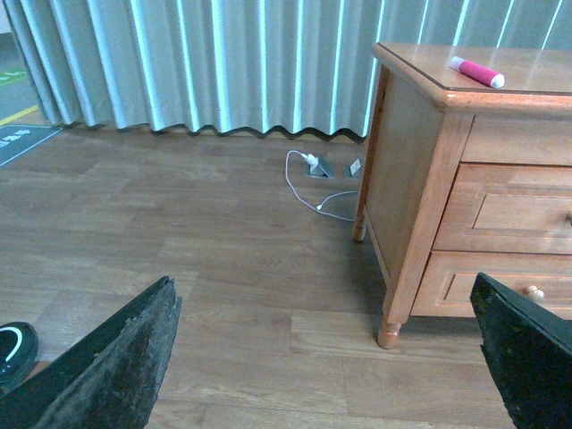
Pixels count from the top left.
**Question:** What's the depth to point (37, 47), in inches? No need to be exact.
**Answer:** 59 in

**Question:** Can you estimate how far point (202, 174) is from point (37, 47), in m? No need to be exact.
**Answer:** 0.93 m

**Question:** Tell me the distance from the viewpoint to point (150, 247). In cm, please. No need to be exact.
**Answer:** 99 cm

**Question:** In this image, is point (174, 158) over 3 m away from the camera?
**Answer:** nope

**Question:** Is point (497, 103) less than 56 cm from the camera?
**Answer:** yep

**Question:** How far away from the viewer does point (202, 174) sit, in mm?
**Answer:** 1353 mm

